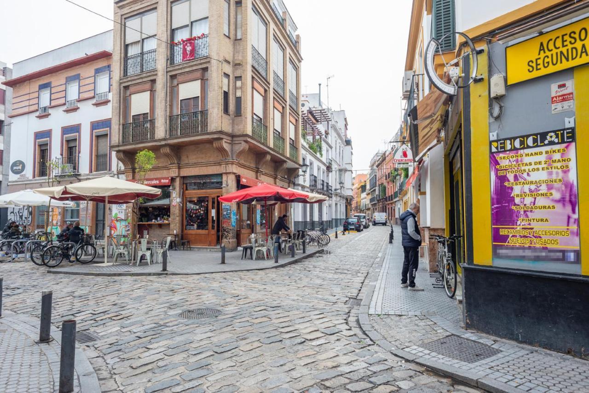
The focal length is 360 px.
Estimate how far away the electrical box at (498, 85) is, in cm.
463.3
